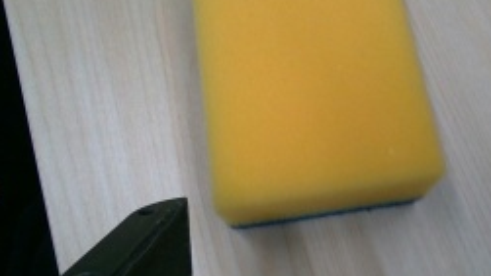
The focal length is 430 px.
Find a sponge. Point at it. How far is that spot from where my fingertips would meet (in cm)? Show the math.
Where the fingertips would meet: pixel (342, 214), depth ≈ 11.2 cm
Sponge: pixel (313, 81), depth ≈ 13.2 cm
Ahead = object depth − fingertip depth = 13.2 − 11.2 = 2.0 cm
Right of the fingertips ≈ -0.7 cm
Down from the fingertips ≈ -4.0 cm
Distance = √(ahead² + right² + down²) = √(2.0² + (-0.7)² + (-4.0)²) = 4.5 cm
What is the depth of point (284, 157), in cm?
12.6
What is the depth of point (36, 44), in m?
0.17
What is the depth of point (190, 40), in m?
0.17
